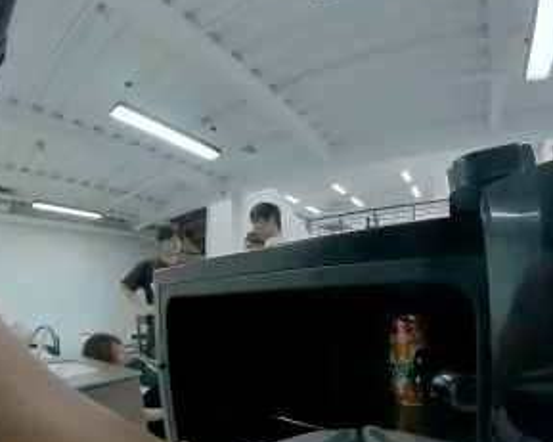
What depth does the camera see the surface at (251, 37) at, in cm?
Around 237 centimeters.
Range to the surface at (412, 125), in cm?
Roughly 328 centimeters from the viewpoint.
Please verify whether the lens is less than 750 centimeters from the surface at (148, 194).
yes
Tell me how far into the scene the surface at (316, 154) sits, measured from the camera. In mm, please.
Depth: 3759 millimeters.
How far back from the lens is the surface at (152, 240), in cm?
About 643 centimeters.
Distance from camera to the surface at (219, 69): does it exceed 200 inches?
no
